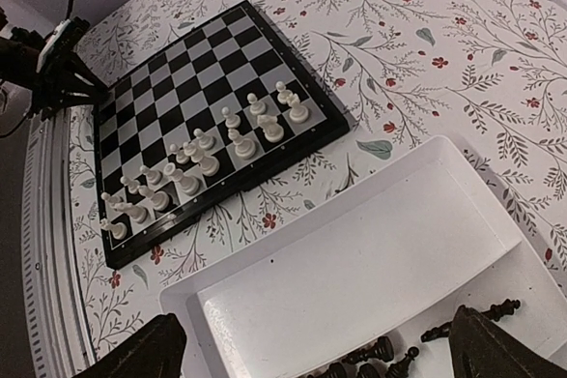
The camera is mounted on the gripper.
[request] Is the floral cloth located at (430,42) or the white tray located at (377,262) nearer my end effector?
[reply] white tray
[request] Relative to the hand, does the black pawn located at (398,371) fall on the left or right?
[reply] right
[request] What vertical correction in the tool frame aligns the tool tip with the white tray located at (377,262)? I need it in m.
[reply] 0.084 down
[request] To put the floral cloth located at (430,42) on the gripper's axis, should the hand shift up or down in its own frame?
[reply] up
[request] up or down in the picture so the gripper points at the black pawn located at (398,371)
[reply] down
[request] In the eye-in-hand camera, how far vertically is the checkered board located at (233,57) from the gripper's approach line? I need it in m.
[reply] 0.046 up
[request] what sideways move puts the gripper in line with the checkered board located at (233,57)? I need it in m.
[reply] 0.093 to the left
